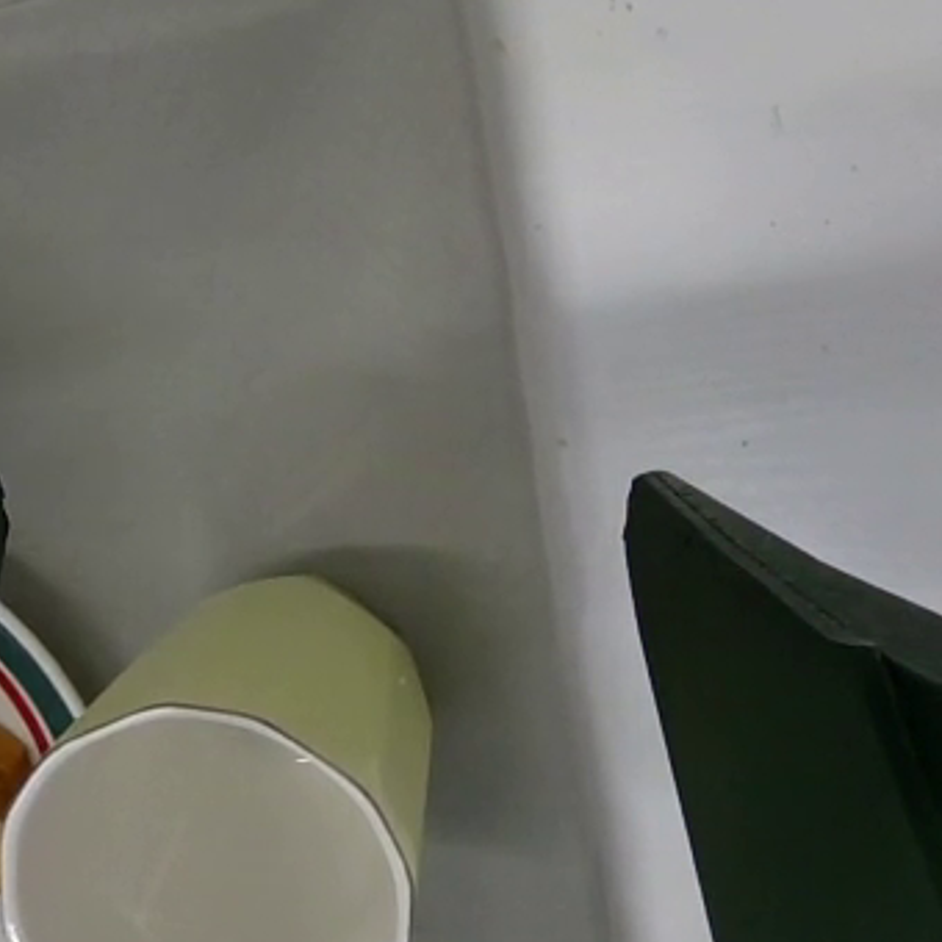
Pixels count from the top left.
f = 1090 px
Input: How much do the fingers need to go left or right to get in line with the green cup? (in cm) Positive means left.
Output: +2.1
